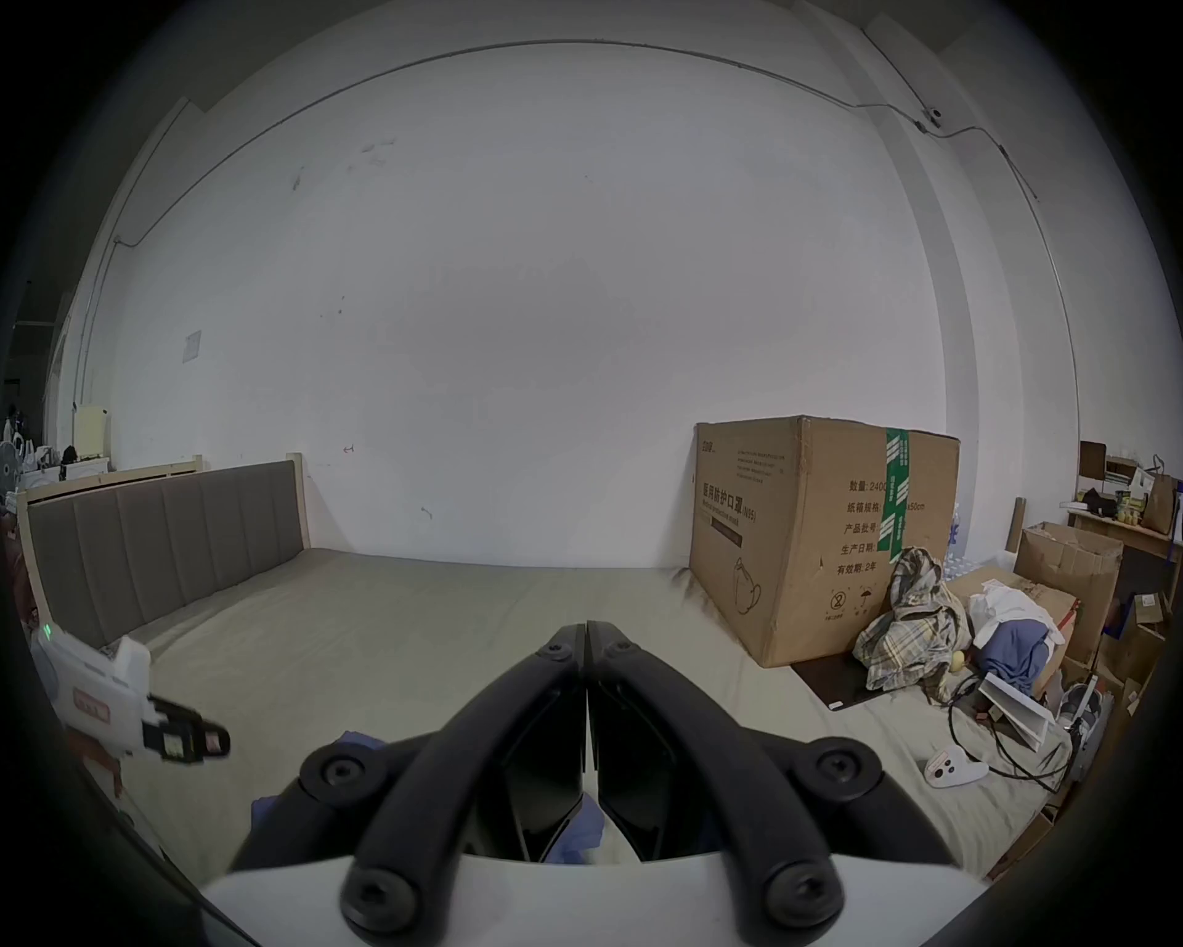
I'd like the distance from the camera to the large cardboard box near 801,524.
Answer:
0.551 m
